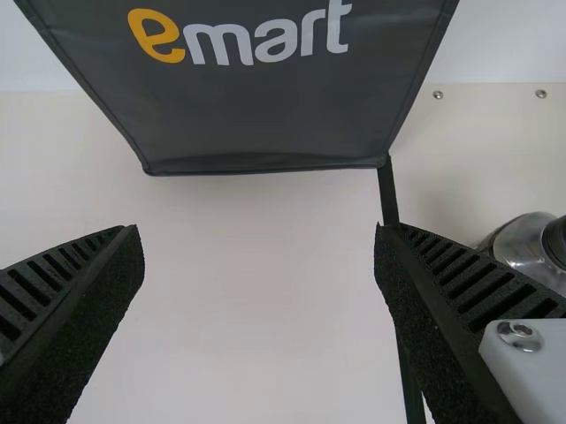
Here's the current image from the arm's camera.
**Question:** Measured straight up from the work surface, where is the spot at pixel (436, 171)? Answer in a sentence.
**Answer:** Its height is 0 millimeters.

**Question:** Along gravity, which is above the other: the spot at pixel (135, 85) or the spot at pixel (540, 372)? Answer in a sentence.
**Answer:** It's the spot at pixel (540, 372).

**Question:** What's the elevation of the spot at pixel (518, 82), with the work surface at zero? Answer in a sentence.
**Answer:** Its height is 0 millimeters.

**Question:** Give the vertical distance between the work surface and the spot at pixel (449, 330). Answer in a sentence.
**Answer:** It's 301 millimeters up.

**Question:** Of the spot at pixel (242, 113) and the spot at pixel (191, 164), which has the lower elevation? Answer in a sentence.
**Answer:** The spot at pixel (191, 164) is lower.

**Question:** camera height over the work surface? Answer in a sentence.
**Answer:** It's 375 millimeters up.

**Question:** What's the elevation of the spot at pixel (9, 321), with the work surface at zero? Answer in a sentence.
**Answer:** Its height is 303 millimeters.

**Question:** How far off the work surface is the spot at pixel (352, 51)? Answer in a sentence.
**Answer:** Its height is 185 millimeters.

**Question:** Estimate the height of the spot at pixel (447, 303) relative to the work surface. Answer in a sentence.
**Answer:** It's 296 millimeters up.

